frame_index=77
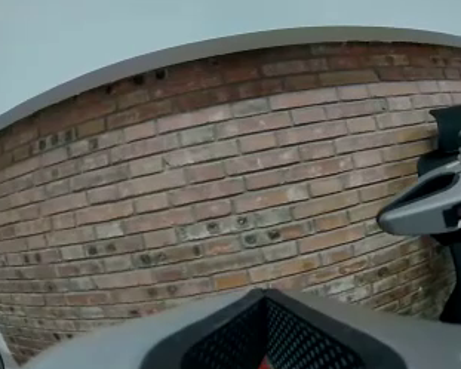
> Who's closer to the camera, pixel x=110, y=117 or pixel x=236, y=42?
pixel x=236, y=42
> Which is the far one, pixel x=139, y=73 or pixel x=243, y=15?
pixel x=139, y=73
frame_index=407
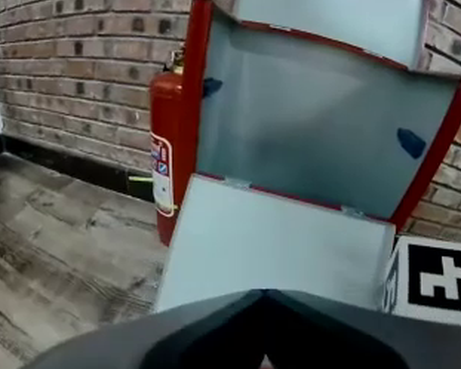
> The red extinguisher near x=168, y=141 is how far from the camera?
16.0 inches
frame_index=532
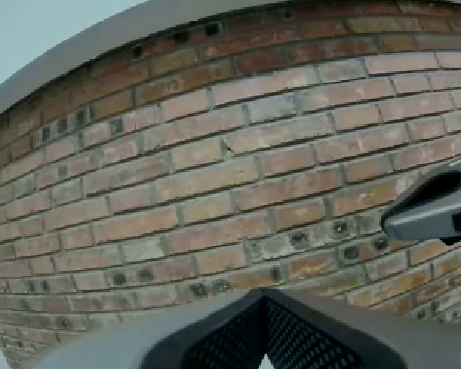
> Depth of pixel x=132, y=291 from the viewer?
19.9 inches
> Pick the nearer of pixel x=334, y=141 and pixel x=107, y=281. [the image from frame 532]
pixel x=334, y=141
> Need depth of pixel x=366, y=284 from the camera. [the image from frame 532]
17.1 inches
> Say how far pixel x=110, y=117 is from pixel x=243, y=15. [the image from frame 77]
20.8 inches
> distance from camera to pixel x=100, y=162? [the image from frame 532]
20.1 inches
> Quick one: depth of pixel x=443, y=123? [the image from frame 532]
15.9 inches
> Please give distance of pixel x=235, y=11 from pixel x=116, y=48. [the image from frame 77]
13.6 inches
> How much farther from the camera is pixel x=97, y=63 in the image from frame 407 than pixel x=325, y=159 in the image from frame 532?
3.1 inches
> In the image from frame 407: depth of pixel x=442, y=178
17.5 inches
